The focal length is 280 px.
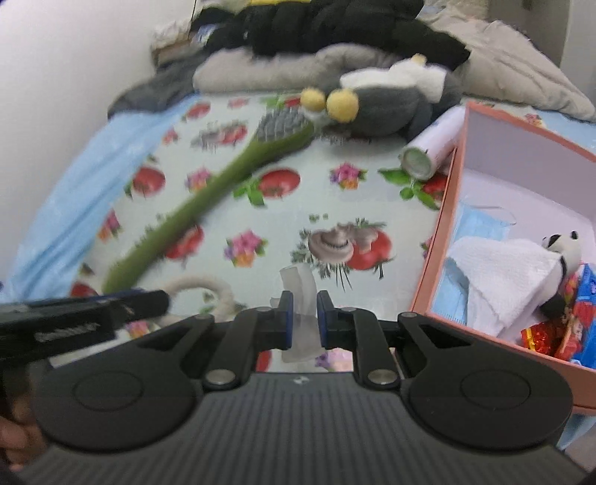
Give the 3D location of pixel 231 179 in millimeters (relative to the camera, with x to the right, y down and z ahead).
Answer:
(-111, -79, 413)

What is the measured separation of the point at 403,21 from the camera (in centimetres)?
46.0

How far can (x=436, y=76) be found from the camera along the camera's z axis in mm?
405

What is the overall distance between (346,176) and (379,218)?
3.63 inches

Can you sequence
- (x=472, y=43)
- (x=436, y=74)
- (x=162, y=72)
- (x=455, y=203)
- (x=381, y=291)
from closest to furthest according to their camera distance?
(x=455, y=203) < (x=381, y=291) < (x=436, y=74) < (x=472, y=43) < (x=162, y=72)

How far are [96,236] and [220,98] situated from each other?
468 millimetres

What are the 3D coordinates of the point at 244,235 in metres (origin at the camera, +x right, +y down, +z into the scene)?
(-0.078, 0.006, 0.363)

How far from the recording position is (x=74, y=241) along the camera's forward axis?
0.391m

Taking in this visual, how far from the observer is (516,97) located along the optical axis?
0.496m

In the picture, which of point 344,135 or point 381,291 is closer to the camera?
point 381,291

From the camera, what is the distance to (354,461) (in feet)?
0.108

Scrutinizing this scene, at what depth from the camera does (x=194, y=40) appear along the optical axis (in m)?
1.267

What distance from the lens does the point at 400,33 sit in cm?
46.2

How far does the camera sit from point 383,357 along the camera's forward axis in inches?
2.51

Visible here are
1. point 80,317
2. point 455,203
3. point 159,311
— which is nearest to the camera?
point 80,317

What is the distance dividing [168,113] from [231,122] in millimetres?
252

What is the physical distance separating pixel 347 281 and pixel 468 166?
0.282 meters

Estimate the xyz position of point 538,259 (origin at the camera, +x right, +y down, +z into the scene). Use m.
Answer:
(0.240, 0.029, 0.205)

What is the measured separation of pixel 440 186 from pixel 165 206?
0.437m

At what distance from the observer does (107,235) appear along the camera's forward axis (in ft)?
1.144

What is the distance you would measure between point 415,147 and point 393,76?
150 millimetres

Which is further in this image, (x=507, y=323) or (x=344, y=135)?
(x=344, y=135)

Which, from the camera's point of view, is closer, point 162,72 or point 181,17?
point 162,72
